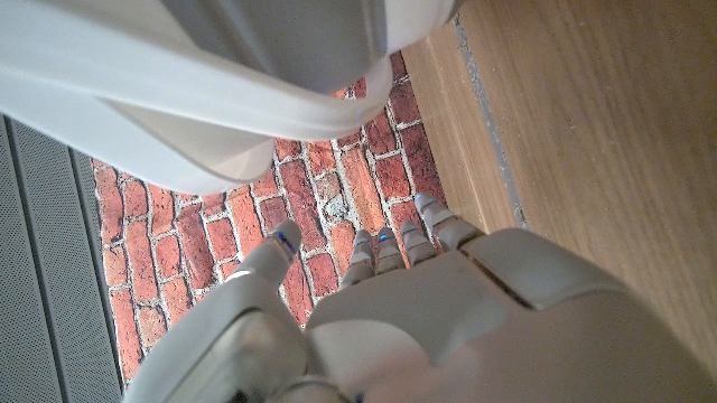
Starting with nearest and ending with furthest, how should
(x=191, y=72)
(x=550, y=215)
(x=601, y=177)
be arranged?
(x=191, y=72) → (x=601, y=177) → (x=550, y=215)

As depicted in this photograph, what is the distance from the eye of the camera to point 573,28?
0.138 metres

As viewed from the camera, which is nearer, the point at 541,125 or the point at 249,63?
the point at 249,63

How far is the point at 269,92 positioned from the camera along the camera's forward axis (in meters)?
0.061

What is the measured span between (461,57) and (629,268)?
0.232 metres

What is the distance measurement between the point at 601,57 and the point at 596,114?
0.088ft

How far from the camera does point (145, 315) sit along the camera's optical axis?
0.566 metres

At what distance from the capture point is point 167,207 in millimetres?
593

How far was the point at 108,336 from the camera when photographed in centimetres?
115.8

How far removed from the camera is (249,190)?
1.857ft

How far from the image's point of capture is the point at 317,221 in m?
0.547

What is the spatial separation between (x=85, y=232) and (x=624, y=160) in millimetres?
1760

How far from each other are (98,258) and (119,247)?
3.061ft

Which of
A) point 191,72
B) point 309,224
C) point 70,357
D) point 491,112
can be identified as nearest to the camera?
point 191,72

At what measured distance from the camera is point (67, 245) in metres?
1.109

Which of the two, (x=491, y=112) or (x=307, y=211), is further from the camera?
(x=307, y=211)

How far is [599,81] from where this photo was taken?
132 millimetres

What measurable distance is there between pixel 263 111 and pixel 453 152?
37.4 cm

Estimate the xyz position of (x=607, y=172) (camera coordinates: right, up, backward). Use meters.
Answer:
(0.145, 0.019, -0.142)

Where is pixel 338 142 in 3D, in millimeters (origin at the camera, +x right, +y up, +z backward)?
(-31, 132, -546)

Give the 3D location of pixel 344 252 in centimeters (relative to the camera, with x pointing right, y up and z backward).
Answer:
(-1.8, -8.8, -53.8)

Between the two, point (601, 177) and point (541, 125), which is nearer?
point (601, 177)

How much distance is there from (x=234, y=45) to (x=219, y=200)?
57.7cm
